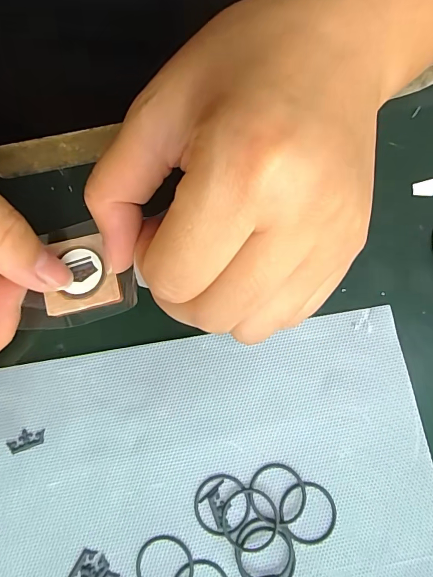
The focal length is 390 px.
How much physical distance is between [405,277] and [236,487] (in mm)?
106

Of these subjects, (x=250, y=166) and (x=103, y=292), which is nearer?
(x=250, y=166)

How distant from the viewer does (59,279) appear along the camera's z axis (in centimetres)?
14.8

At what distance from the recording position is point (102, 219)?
13.4 centimetres

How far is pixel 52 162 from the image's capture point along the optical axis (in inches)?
6.85

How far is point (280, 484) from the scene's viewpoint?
0.480 ft

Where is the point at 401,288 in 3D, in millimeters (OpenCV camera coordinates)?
(75, 0, 160)

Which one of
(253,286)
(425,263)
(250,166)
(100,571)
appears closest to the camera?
(250,166)

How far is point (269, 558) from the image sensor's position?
140 millimetres

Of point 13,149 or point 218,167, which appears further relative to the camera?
point 13,149

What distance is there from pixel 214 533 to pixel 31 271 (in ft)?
0.375

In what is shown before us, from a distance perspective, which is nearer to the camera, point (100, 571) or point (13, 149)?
point (100, 571)

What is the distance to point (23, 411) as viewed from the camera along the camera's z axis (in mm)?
152

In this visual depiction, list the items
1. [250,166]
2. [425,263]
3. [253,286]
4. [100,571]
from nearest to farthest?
[250,166], [253,286], [100,571], [425,263]

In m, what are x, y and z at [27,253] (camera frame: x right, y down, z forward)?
(-0.065, -0.012, 0.136)

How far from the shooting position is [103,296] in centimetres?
15.6

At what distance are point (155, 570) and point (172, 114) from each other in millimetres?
155

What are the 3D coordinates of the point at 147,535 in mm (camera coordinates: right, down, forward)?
(-25, 90, 143)

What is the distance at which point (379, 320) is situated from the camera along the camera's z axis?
0.518 feet

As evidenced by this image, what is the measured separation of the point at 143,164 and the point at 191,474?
4.45 inches

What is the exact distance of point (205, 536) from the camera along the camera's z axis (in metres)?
0.142

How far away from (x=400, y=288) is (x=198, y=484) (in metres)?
0.110
